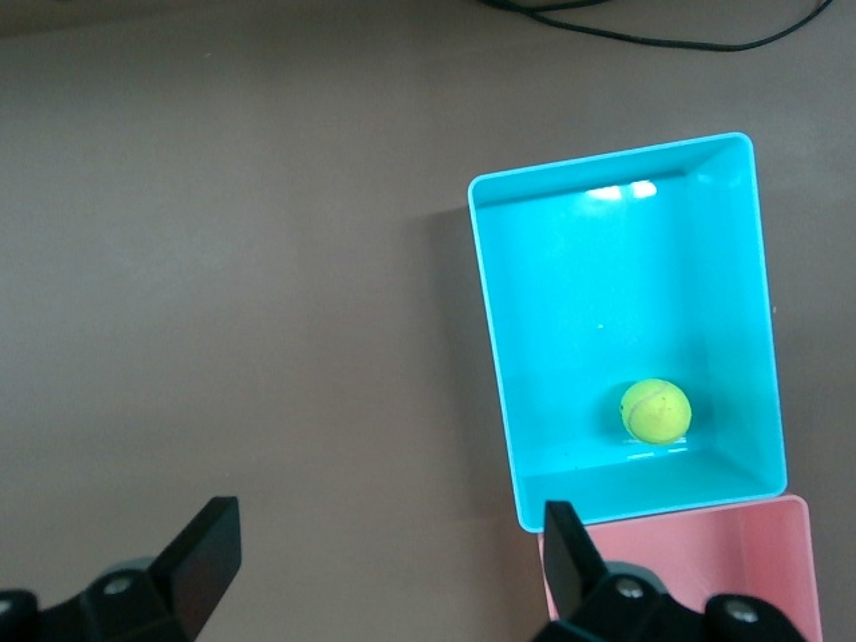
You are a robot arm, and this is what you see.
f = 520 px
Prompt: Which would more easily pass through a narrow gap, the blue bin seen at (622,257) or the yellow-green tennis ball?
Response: The yellow-green tennis ball.

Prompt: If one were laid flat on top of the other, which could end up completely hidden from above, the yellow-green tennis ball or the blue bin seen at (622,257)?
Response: The yellow-green tennis ball.

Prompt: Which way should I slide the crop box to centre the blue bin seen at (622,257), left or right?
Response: Right.

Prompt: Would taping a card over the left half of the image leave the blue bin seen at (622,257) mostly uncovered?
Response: Yes.

